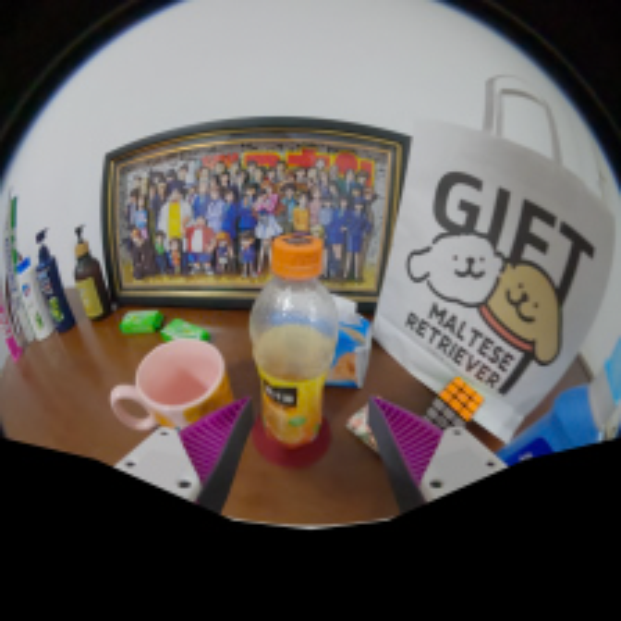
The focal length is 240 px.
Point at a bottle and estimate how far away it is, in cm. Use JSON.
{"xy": [295, 320], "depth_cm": 14.8}
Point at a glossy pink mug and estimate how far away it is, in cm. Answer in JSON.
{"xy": [178, 383], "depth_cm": 24.6}
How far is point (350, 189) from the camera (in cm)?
38.9
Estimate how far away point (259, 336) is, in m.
0.16
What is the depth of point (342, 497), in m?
0.19
